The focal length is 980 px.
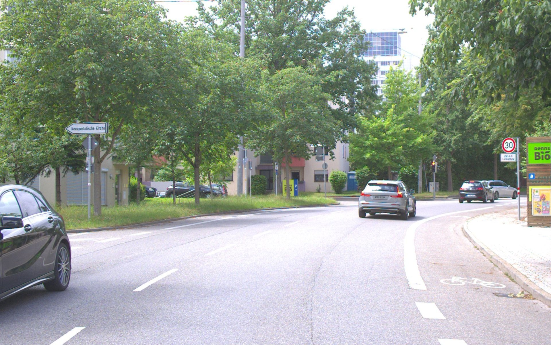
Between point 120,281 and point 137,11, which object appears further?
point 137,11

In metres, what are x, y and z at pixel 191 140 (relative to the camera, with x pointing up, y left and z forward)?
(1.20, 3.51, 41.93)

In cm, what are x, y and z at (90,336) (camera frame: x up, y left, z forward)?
(-160, 176, 945)

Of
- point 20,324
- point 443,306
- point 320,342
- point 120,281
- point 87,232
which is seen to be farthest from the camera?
point 87,232

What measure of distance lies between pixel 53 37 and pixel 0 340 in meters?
23.9

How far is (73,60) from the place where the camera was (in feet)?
102

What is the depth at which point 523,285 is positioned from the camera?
15800mm

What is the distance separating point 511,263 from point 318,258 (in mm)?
3717

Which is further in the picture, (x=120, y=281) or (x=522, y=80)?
(x=522, y=80)

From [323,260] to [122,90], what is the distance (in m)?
14.5

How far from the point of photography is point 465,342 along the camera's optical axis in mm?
9623

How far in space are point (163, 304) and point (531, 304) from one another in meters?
5.06

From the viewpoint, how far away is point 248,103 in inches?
1759

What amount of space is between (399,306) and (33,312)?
175 inches

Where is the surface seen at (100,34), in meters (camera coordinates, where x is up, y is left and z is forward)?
(4.16, 5.41, 30.64)

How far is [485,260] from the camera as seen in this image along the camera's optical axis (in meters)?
20.9

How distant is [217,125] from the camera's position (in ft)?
143

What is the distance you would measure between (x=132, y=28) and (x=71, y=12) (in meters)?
2.14

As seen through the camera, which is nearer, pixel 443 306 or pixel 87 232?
pixel 443 306

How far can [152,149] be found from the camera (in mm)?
43688

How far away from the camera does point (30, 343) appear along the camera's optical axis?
9202 mm

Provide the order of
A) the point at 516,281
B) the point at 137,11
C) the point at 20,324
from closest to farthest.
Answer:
1. the point at 20,324
2. the point at 516,281
3. the point at 137,11

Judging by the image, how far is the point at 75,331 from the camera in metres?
9.84
